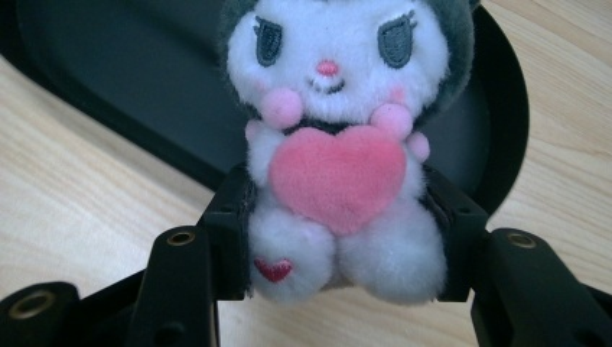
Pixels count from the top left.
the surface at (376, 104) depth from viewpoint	66 mm
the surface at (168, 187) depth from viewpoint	171 mm
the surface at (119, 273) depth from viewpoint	163 mm
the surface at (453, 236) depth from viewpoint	69 mm
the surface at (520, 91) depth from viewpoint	158 mm
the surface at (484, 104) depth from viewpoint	184 mm
